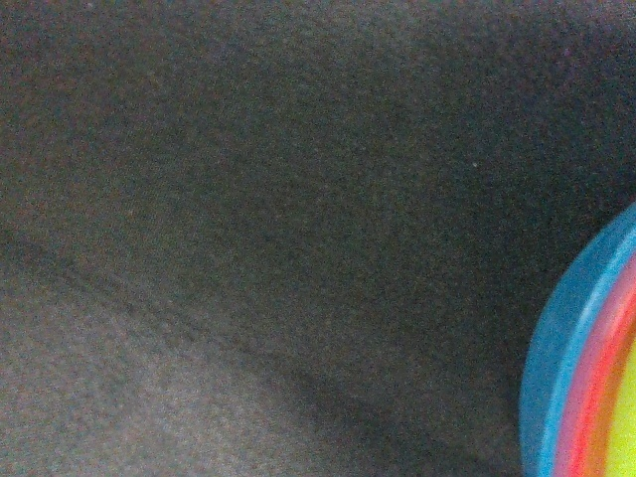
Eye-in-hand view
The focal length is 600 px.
The spot at pixel <137, 445> is at a depth of 12.3 cm.
Straight-line distance, the spot at pixel <350, 226> to the spot at pixel <525, 367>: 4.4 cm.
In this image, the depth of the spot at pixel <482, 266> is roughly 12.1 cm.
The estimated depth of the spot at pixel <432, 392> from the camera is 12.1 cm.
